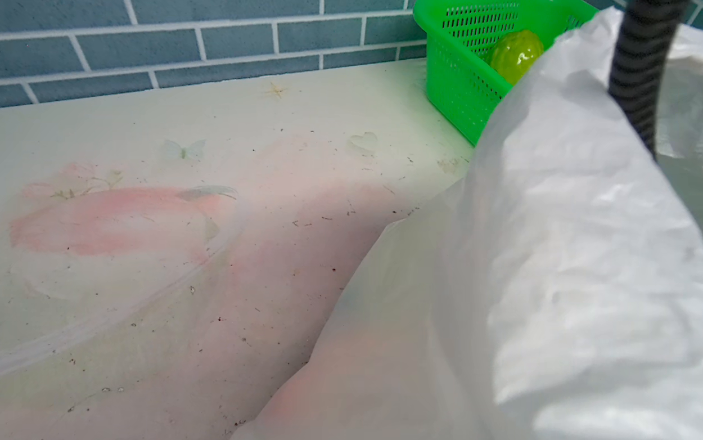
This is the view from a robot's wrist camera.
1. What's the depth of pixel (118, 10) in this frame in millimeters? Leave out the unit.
469
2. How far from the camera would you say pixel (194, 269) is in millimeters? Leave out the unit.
328
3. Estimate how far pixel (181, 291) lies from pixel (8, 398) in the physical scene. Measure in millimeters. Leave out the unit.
120
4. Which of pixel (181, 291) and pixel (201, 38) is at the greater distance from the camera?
pixel (201, 38)
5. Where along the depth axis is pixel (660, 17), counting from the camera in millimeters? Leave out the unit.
65
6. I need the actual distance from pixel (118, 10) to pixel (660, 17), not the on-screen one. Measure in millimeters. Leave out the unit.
528
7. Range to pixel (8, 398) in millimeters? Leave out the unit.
254
